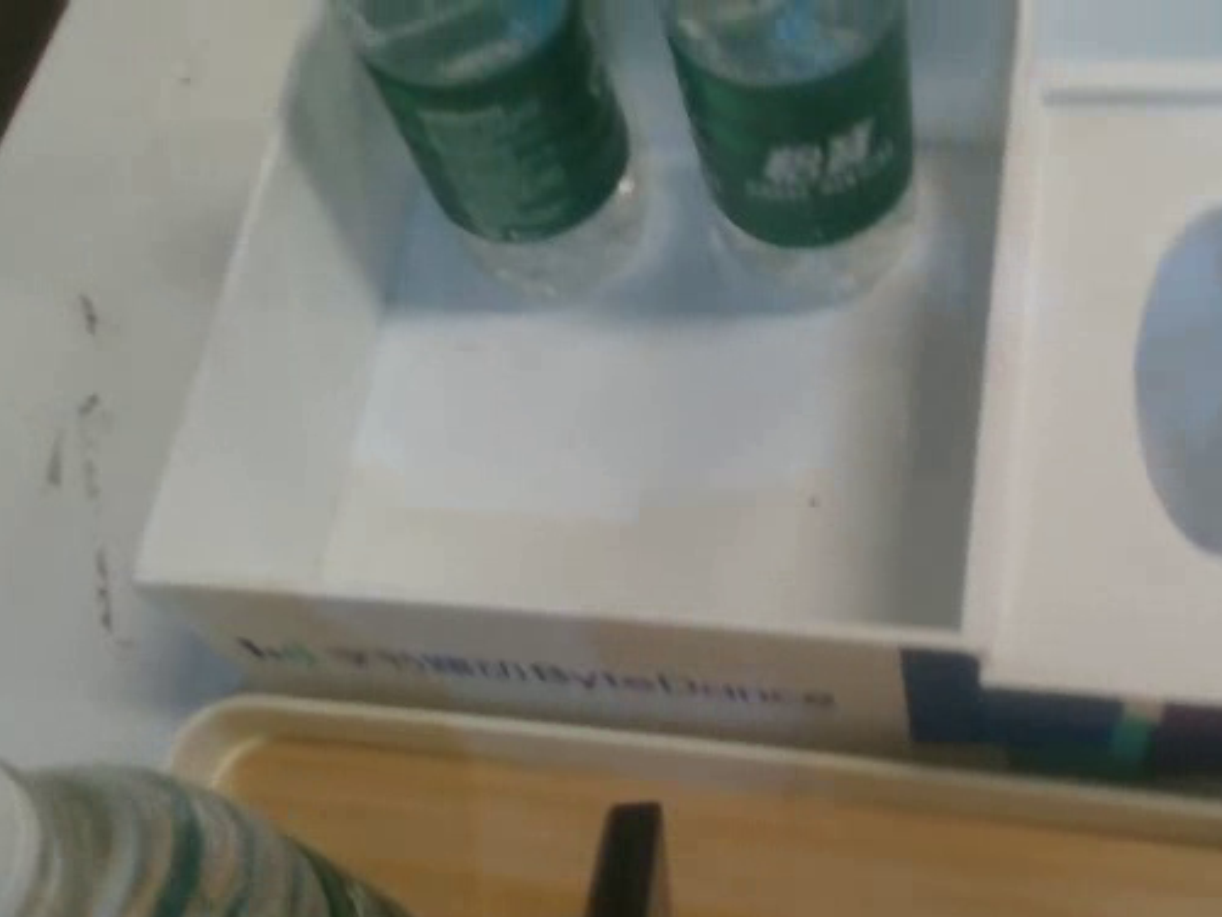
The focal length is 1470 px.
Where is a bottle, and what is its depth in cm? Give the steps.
Location: (498, 91)
Edges: (421, 166), (604, 69)
Size in pixels = √((604 - 421)² + (166 - 69)²) = 207 px
Physical size ≈ 5.6 cm
Distance = focal length × physical size / size in pixels = 1470 × 5.6 / 207 = 39.8 cm
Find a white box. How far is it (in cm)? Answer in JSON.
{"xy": [676, 501], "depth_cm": 41.9}
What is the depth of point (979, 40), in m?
0.416
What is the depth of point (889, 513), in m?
0.408
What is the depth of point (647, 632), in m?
0.327
